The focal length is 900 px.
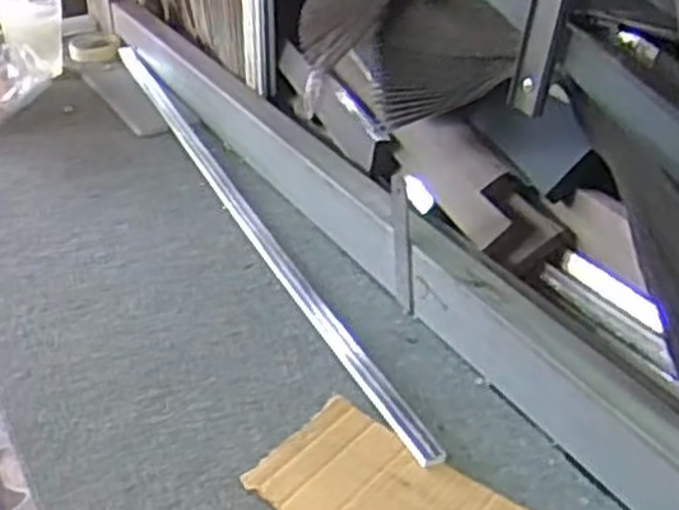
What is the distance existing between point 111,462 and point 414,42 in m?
0.516

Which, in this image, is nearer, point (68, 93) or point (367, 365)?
point (367, 365)

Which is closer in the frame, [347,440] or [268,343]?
[347,440]

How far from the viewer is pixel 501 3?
0.798 metres

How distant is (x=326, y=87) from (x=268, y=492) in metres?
0.593

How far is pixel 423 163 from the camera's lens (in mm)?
1034

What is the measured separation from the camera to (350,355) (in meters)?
0.906

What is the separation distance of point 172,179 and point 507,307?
1.889 ft

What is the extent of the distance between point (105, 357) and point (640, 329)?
20.18 inches

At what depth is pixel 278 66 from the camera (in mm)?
1264

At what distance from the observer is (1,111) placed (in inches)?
53.72

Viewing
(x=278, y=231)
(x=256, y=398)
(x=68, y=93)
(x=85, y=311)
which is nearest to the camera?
(x=256, y=398)

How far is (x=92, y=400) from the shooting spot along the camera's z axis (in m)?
0.843

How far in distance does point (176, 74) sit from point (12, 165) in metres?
0.343

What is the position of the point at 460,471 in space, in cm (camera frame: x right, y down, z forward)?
(10.2, 18.3, 78.5)

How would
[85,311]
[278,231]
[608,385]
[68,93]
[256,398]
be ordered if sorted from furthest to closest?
[68,93]
[278,231]
[85,311]
[256,398]
[608,385]

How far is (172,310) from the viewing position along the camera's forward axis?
96.9cm

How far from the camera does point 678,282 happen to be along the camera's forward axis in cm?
73.4

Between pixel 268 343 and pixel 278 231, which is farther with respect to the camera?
pixel 278 231

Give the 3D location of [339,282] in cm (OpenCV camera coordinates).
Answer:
(0.0, 3.1, 101.7)

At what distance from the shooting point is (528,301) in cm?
87.8

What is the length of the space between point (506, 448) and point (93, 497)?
1.182 ft

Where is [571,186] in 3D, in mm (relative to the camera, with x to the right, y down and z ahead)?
(234, -69, 930)
